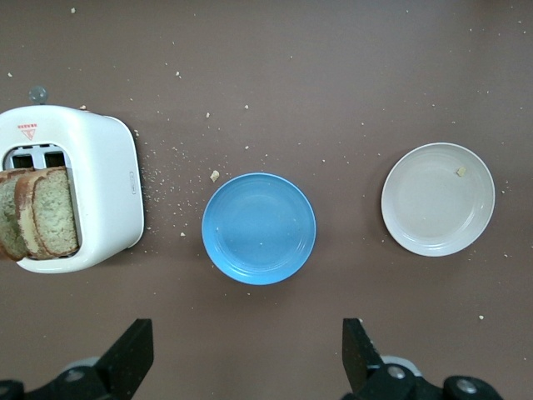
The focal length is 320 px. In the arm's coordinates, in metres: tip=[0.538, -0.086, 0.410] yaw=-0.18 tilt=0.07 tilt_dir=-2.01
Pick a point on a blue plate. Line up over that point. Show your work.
Blue plate: pixel (258, 224)
Where the gripper would land: (267, 203)
Gap right in the image ~ -0.017 m
Gap up in the image ~ -0.038 m
Image right, in the arm's axes = (cos(yaw), sin(yaw)) = (cos(-0.18), sin(-0.18)) = (0.984, -0.179)
Image up, in the arm's axes = (-sin(yaw), cos(yaw)) = (0.179, 0.984)
Move = gap right * image right + gap up * image up = -0.017 * (0.984, -0.179) + (-0.038) * (0.179, 0.984) = (-0.024, -0.034) m
Target = tip + move = (0.538, -0.086) + (-0.024, -0.034) = (0.514, -0.120) m
Length of the move = sqrt((-0.024)**2 + (-0.034)**2) = 0.042 m
Lined up before moving (within 0.02 m)? 0.042 >= 0.02, so no
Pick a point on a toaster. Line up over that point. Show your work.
Toaster: pixel (42, 137)
Where the gripper would land: (267, 203)
Gap right in the image ~ -0.280 m
Gap up in the image ~ 0.115 m
Image right, in the arm's axes = (cos(yaw), sin(yaw)) = (cos(-0.18), sin(-0.18)) = (0.984, -0.179)
Image up, in the arm's axes = (-sin(yaw), cos(yaw)) = (0.179, 0.984)
Move = gap right * image right + gap up * image up = -0.280 * (0.984, -0.179) + 0.115 * (0.179, 0.984) = (-0.255, 0.163) m
Target = tip + move = (0.538, -0.086) + (-0.255, 0.163) = (0.283, 0.077) m
Length of the move = sqrt((-0.255)**2 + 0.163**2) = 0.303 m
Lined up before moving (within 0.02 m)? 0.303 >= 0.02, so no
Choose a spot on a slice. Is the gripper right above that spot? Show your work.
Slice: pixel (45, 214)
Where the gripper would land: (267, 203)
Gap right in the image ~ -0.256 m
Gap up in the image ~ 0.023 m (measured parallel to the ground, though from here the point appears below the landing spot)
Image right, in the arm's axes = (cos(yaw), sin(yaw)) = (cos(-0.18), sin(-0.18)) = (0.984, -0.179)
Image up, in the arm's axes = (-sin(yaw), cos(yaw)) = (0.179, 0.984)
Move = gap right * image right + gap up * image up = -0.256 * (0.984, -0.179) + 0.023 * (0.179, 0.984) = (-0.248, 0.068) m
Target = tip + move = (0.538, -0.086) + (-0.248, 0.068) = (0.290, -0.018) m
Length of the move = sqrt((-0.248)**2 + 0.068**2) = 0.257 m
Lined up (within 0.02 m)? 0.257 >= 0.02, so no
